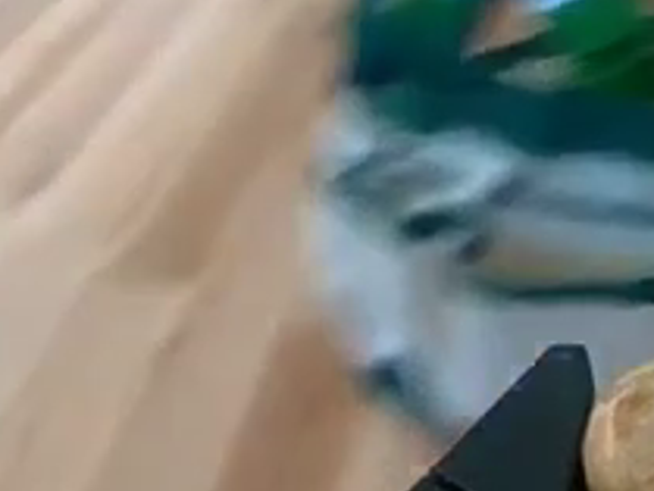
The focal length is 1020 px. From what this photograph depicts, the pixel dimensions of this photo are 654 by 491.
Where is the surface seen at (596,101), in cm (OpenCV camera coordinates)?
(8.1, -4.4, 29.9)

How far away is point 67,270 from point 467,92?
244mm

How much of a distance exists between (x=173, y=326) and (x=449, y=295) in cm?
16.2

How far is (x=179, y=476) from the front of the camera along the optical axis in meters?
0.385

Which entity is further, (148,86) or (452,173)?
(148,86)

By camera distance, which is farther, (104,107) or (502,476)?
(104,107)

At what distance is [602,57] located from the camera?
29.5 cm

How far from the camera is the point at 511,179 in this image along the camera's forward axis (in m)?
0.309

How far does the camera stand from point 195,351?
43.8cm

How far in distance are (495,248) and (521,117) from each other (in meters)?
0.042

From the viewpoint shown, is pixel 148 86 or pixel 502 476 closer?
pixel 502 476

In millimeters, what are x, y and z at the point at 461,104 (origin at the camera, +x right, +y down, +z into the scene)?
(41, -43, 307)

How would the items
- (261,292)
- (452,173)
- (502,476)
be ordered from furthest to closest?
1. (261,292)
2. (452,173)
3. (502,476)

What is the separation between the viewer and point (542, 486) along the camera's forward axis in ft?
0.242

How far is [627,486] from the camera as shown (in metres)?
0.077

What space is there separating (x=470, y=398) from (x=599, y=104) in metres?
0.110

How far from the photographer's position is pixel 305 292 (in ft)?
1.518

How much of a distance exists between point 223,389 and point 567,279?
0.163 metres

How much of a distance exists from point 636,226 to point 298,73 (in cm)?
36.1

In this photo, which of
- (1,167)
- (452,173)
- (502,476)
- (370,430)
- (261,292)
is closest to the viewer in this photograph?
(502,476)

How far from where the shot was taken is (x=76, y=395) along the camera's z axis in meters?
0.424

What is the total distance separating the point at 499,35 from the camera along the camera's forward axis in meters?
0.298

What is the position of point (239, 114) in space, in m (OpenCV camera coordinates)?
(-0.045, -0.074, 0.594)
